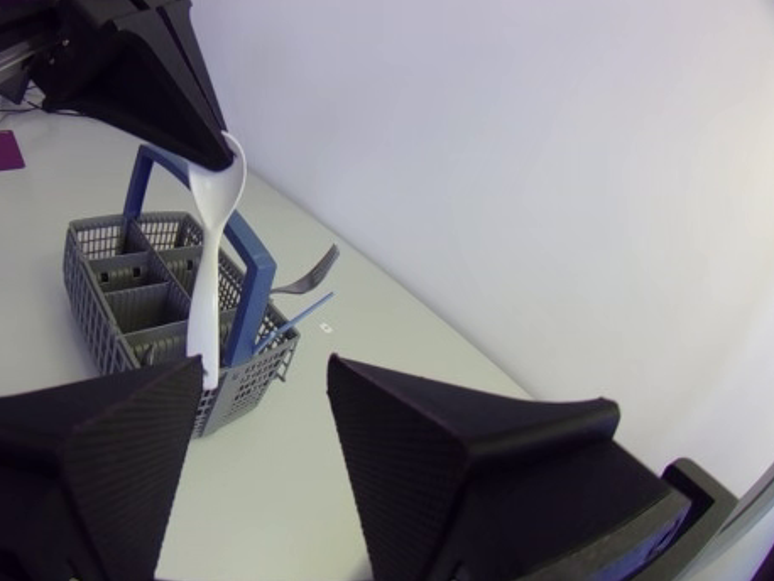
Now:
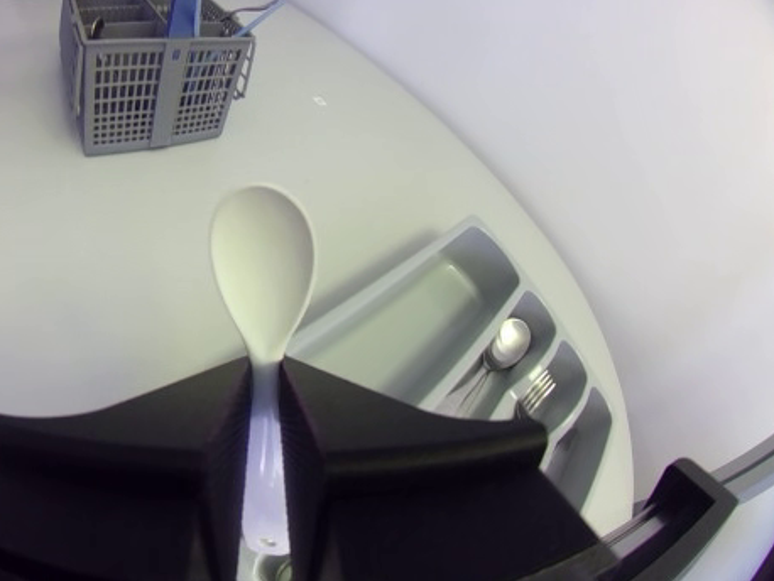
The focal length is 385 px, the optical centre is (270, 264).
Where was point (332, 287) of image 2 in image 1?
hidden
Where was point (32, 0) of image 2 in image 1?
[10, 181]
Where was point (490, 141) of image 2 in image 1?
[474, 320]
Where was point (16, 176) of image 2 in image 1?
hidden
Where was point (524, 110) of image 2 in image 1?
[505, 289]
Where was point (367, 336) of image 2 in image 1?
hidden
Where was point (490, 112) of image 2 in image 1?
[473, 293]
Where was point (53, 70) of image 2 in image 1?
[61, 317]
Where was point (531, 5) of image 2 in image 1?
[511, 185]
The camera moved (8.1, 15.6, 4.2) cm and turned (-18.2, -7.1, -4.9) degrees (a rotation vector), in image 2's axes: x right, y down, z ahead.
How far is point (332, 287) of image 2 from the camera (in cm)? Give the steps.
Same point in image 1: hidden, so can't triangulate
Depth ~ 31.5 cm
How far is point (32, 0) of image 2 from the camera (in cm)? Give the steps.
Same point in image 1: (10, 181)
Lens distortion: too large to triangulate
Depth ~ 50.6 cm
